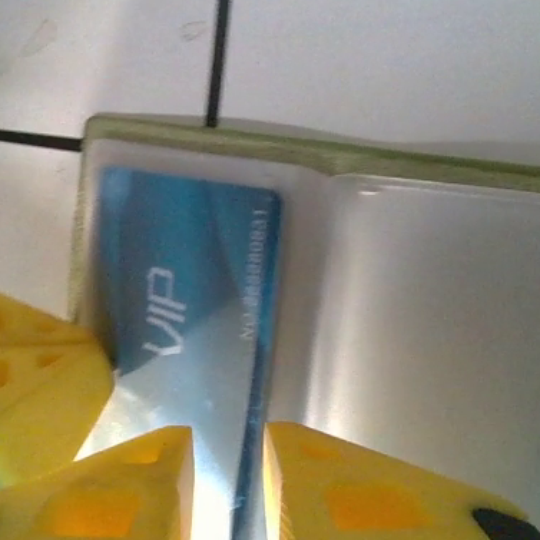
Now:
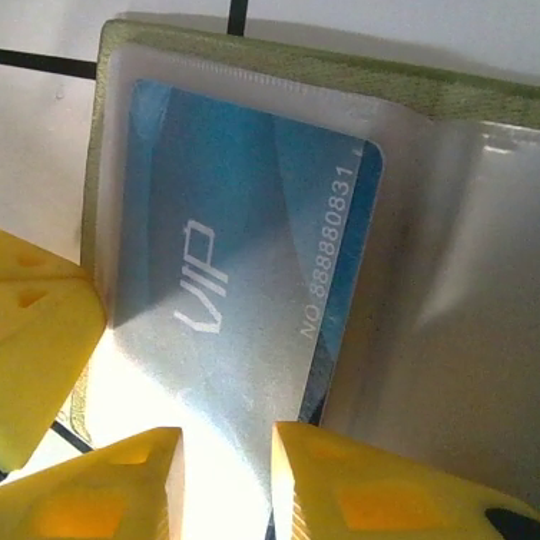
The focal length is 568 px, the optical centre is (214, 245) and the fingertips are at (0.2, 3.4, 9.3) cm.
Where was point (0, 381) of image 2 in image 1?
[22, 429]
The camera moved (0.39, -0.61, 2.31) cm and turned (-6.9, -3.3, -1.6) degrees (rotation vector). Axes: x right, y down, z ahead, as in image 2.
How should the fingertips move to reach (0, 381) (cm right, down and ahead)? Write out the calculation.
Match in image 1: (22, 429)
Lens distortion: small
With the camera's turn undone = (22, 429) rotated by (6.9, 3.3, 1.6) degrees = (59, 349)
Parallax in x = 59 - 0 = 59 px
Pixels from centre = 59 - 214 = -155 px
Depth = (focal length * move right - pixels from centre * move ahead) / parallax = (568 * 0.39 - (-155) * 2.31) / 59 = (221.52 - (-358.05)) / 59 = 579.57 / 59 = 9.8 cm
Right of the camera = (x - centre x) * depth / focal length = (0 - 214) * 9.8 / 568 = -3.7 cm
Down from the camera = (y - centre y) * depth / focal length = (381 - 245) * 9.8 / 568 = 2.3 cm
Offset = (right, down, depth) - fingertips = (-3.7, 2.3, 9.8) - (0.2, 3.4, 9.3) = (-3.9, -1.1, 0.5) cm
If I closed now, would that point be between the fingertips? maybe
